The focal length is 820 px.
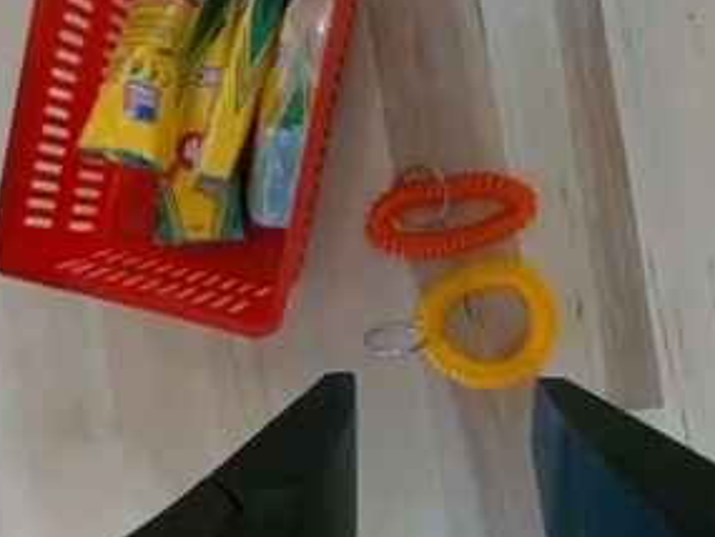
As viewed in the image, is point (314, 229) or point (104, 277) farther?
point (314, 229)

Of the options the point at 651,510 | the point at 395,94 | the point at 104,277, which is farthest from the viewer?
the point at 395,94

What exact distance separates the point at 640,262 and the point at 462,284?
67 millimetres

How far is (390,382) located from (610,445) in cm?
24.3

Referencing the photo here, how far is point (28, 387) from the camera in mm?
357

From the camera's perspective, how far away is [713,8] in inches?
11.69

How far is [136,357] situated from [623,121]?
21.9 cm

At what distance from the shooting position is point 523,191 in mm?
307

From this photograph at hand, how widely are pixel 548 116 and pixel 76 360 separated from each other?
8.71 inches

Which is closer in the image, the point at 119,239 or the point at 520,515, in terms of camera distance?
the point at 520,515

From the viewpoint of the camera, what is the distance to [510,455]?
1.030ft

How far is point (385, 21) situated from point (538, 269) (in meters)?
0.115

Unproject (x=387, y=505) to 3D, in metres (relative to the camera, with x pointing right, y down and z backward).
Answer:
(0.012, 0.095, -0.324)

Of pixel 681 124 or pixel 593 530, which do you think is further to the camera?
pixel 681 124

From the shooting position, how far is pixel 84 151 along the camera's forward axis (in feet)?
0.988

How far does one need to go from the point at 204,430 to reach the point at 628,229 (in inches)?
7.43

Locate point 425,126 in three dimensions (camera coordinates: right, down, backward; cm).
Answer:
(2.7, -5.5, -32.0)

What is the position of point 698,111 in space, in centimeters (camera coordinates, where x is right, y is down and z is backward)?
(12.6, -5.8, -29.8)

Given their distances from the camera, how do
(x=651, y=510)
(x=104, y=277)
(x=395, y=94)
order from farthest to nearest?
(x=395, y=94) → (x=104, y=277) → (x=651, y=510)

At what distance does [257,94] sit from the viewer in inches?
11.45

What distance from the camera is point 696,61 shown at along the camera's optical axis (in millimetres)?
298

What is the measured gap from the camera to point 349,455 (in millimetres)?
90

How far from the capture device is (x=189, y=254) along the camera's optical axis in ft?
1.082
